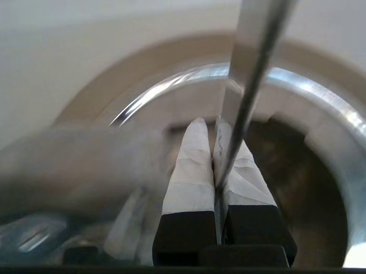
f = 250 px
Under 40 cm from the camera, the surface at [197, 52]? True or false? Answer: true
